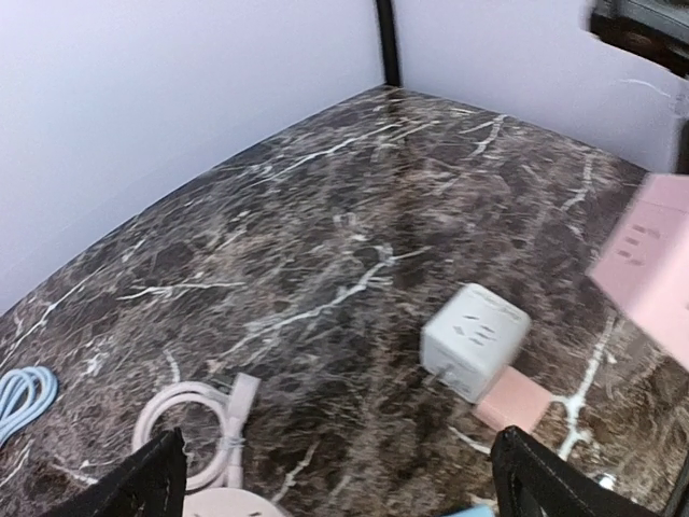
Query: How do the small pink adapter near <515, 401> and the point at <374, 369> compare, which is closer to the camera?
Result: Of the small pink adapter near <515, 401> and the point at <374, 369>, the shallower in depth is the small pink adapter near <515, 401>.
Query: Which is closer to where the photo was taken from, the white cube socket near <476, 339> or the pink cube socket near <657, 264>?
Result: Of the white cube socket near <476, 339> and the pink cube socket near <657, 264>, the shallower in depth is the pink cube socket.
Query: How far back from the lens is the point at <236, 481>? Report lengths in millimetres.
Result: Looking through the camera, the point at <236, 481> is about 220 millimetres away.
